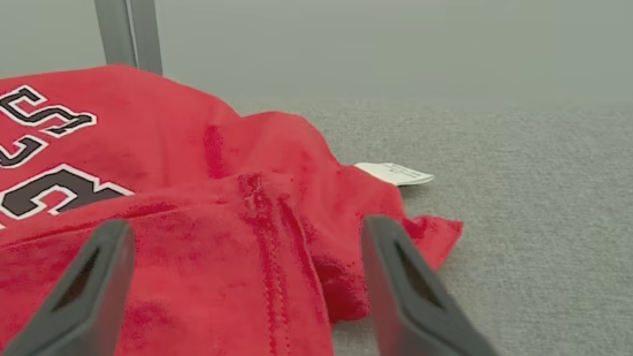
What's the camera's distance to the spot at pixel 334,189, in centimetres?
That's 25.2cm.
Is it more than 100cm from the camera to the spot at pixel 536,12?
No.
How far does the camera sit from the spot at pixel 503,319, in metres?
It's roughly 0.225m from the lens.
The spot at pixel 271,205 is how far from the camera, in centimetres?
About 18.4cm from the camera.
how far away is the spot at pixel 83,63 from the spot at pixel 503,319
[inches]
It's about 25.6in.
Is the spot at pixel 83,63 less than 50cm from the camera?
No.
